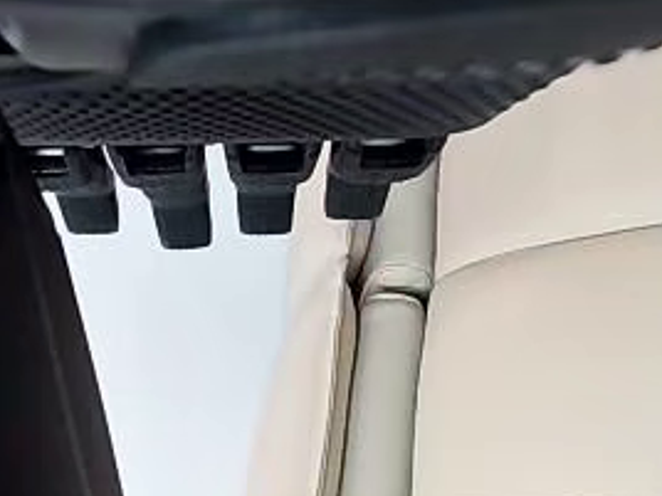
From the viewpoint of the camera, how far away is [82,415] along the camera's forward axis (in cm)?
7.0

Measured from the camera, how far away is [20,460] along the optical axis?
5.8 cm

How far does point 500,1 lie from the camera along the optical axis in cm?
5.4

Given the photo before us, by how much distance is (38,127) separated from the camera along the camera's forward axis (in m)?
0.071

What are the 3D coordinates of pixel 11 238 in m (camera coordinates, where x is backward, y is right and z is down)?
(-0.059, -0.026, -0.001)

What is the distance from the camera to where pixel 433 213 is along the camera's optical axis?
82.1 cm

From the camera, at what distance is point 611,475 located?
0.592 m

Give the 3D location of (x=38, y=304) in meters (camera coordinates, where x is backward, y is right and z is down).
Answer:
(-0.063, -0.026, 0.005)

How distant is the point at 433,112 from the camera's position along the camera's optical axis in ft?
0.270

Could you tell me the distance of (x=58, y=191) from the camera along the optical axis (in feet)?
0.337

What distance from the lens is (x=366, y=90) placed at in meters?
0.076

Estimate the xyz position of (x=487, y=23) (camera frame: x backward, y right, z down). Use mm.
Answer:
(-56, 10, -15)

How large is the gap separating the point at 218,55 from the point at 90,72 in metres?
0.011

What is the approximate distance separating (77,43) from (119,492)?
5.2 cm
